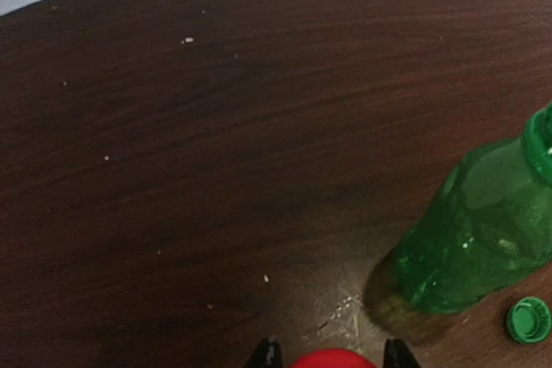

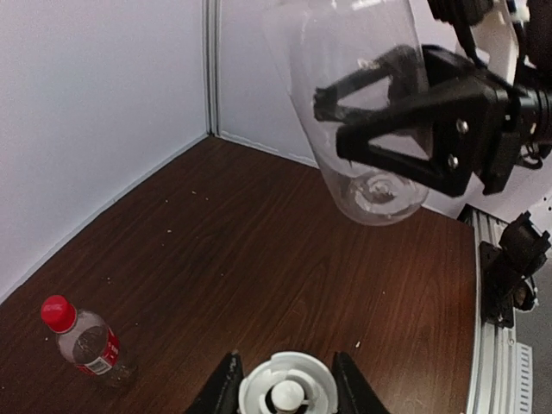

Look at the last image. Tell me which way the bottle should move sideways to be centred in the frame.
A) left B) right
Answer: B
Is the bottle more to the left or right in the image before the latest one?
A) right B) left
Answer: A
